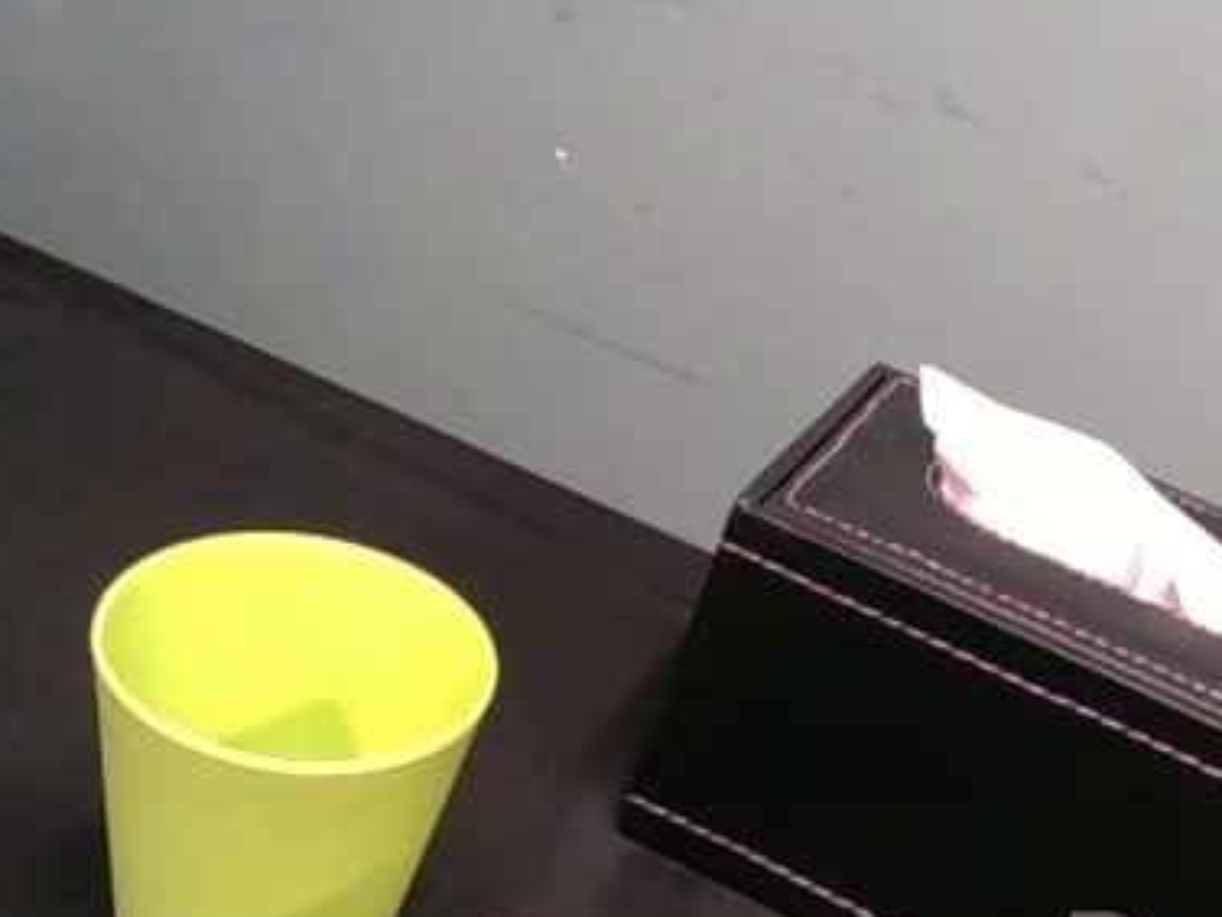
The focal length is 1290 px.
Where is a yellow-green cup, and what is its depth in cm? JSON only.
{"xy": [297, 687], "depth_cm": 24.2}
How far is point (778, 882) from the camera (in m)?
0.303
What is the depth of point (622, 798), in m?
0.326
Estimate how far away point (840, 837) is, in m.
0.292
